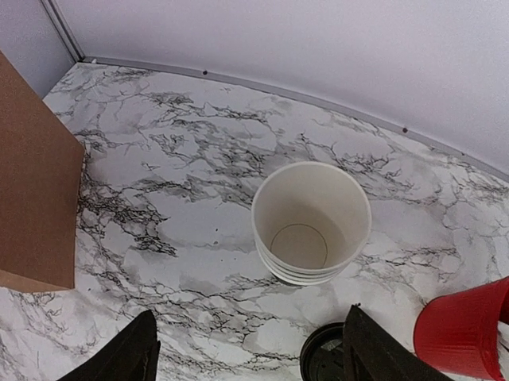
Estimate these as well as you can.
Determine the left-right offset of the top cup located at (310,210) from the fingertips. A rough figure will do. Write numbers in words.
right by six centimetres
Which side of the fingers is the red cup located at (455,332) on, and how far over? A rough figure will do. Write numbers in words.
right by twenty-one centimetres
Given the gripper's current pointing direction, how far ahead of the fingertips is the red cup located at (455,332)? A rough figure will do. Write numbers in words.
five centimetres
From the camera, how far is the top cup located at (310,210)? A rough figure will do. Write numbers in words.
twenty-six centimetres
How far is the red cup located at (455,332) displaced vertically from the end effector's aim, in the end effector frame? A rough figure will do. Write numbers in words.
down by thirteen centimetres
